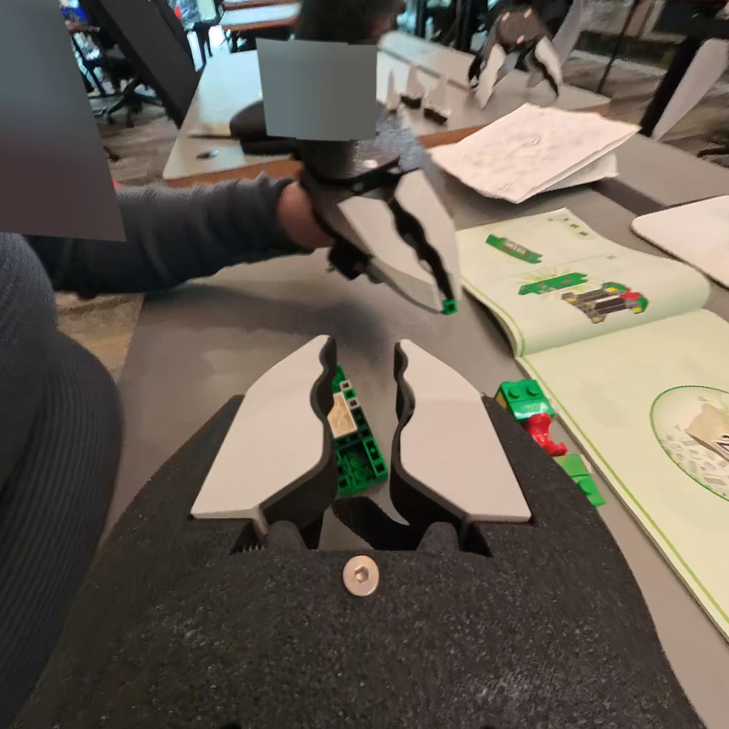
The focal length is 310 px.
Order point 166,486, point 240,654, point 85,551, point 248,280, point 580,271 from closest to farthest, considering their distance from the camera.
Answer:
point 240,654
point 166,486
point 85,551
point 580,271
point 248,280

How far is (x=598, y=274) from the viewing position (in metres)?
0.280

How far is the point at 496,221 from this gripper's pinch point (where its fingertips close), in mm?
326

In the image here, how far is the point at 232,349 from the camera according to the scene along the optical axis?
27.5 cm

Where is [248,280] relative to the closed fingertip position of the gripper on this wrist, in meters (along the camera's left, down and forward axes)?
(0.128, -0.083, 0.193)

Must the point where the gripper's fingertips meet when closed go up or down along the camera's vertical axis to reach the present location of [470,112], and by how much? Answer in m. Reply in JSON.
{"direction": "up", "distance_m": 0.438}

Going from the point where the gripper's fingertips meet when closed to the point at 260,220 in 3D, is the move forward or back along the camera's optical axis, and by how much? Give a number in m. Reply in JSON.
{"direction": "forward", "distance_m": 0.111}

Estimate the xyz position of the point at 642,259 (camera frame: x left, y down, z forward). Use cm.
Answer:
(-26.2, -9.9, 28.8)

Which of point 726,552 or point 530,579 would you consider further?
point 726,552

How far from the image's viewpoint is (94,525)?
7.27 inches

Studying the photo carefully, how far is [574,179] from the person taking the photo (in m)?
0.387

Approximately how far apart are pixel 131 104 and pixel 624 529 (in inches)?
209.27

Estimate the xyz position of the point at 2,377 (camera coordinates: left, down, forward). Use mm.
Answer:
(171, 6, 144)

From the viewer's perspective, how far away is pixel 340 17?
5.30 inches

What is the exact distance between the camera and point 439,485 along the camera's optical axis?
68mm

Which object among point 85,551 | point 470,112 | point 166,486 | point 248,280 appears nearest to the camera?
point 166,486

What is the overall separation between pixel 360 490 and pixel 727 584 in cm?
18.8

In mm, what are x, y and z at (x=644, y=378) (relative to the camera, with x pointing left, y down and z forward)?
(-207, 10, 226)

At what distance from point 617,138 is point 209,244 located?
489 millimetres

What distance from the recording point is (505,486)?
2.67 inches

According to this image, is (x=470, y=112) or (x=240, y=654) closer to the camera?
(x=240, y=654)

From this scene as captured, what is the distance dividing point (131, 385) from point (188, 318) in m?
0.082

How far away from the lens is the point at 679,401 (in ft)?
0.697

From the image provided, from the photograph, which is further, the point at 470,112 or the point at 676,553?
the point at 470,112

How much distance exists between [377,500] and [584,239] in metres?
0.354

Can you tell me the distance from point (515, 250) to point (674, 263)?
13.2cm

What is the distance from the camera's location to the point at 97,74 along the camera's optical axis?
3.299 m
